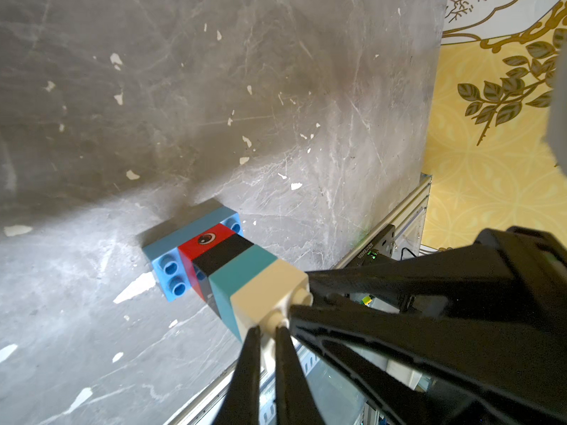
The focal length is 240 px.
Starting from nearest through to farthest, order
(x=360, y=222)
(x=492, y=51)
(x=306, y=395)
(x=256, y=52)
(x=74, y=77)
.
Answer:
(x=306, y=395)
(x=74, y=77)
(x=256, y=52)
(x=360, y=222)
(x=492, y=51)

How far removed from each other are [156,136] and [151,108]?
15 millimetres

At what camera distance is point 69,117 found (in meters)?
0.103

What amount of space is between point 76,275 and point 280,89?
18.2 centimetres

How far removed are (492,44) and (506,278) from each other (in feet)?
1.759

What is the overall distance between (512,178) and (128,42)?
0.654 meters

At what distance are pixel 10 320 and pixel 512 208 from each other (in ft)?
2.383

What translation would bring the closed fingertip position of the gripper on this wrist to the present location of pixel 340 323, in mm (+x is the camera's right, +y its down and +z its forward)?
(32, -4, 7)

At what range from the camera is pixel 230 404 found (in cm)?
6.0

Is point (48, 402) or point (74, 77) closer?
point (74, 77)

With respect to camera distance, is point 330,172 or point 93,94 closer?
point 93,94

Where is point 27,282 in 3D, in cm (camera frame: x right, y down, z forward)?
(-12.5, 3.2, 10.6)

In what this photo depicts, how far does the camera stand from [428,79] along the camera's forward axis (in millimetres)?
430

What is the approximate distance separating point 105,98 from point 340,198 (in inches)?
10.09

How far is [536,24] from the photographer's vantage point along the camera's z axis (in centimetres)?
41.0

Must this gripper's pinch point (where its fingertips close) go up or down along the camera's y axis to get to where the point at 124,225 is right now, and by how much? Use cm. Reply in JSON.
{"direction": "up", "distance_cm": 4.1}

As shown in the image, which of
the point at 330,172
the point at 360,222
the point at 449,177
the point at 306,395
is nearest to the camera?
the point at 306,395

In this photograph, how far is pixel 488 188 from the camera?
1.749 ft

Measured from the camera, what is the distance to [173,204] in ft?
0.490

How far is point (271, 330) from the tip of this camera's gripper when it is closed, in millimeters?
5

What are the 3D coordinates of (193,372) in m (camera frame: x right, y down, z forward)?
(-0.077, 0.128, 0.199)

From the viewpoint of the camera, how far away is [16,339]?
10.8 cm

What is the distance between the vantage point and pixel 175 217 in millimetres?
153

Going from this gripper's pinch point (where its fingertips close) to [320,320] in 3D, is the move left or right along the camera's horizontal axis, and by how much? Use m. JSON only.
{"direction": "right", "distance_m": 0.024}

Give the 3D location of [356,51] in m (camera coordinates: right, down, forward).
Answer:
(0.076, -0.161, 0.256)

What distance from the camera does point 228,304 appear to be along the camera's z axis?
4.35 inches

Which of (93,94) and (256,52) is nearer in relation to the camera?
(93,94)
